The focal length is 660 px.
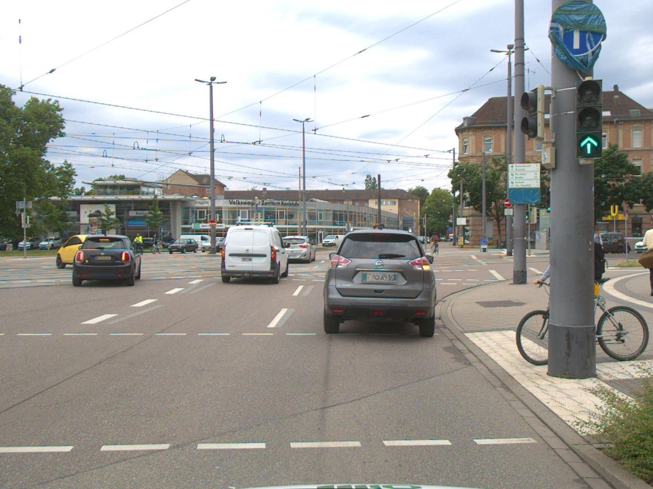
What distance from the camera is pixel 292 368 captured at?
25.8ft

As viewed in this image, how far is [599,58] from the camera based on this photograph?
23.4 ft

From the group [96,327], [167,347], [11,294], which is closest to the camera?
[167,347]

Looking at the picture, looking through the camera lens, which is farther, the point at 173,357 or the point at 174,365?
the point at 173,357

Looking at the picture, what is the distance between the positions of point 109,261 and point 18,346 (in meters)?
9.46

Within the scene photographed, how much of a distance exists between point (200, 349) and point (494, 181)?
235ft

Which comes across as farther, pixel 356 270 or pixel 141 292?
pixel 141 292

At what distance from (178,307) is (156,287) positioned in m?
4.82

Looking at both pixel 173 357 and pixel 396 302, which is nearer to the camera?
pixel 173 357

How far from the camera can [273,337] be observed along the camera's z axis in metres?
10.5

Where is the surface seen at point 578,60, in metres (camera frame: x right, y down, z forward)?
(2.76, -1.93, 7.16)

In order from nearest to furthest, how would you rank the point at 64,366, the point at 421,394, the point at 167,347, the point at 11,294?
the point at 421,394 < the point at 64,366 < the point at 167,347 < the point at 11,294

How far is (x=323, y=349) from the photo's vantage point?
940 centimetres

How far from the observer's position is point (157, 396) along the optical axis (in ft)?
20.9

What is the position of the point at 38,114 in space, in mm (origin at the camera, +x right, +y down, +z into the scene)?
(-33324, -14330, 76592)

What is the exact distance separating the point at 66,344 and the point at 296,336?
11.2ft

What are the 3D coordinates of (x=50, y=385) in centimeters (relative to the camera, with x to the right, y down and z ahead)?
(-288, 140, 691)

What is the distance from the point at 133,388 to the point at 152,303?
882cm

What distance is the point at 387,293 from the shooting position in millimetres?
9779

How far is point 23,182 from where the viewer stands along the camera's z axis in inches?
2914

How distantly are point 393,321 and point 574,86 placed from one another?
4.33 metres

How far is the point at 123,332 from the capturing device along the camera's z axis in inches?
424

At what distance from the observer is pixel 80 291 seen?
18211 millimetres
